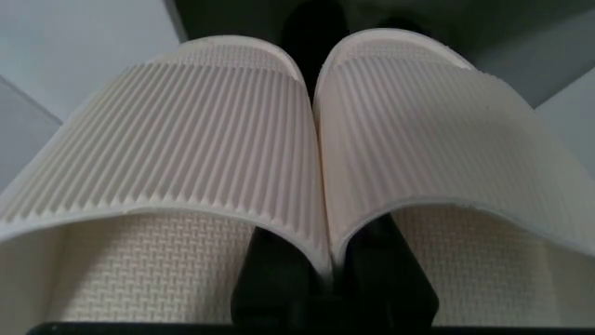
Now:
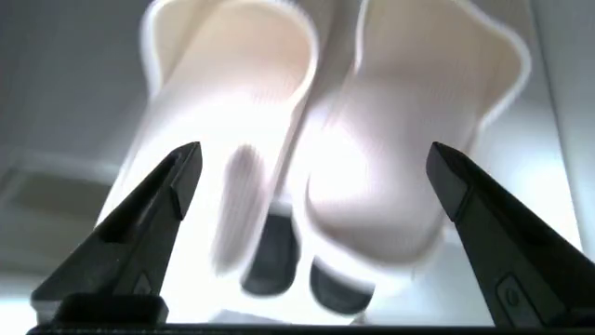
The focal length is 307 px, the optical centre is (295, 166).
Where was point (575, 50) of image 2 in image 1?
out of view
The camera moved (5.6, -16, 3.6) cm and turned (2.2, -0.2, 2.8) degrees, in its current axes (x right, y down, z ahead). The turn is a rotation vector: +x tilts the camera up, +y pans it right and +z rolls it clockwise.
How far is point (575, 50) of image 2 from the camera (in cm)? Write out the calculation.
In image 1: out of view, so can't triangulate
Estimated depth: about 17.9 cm
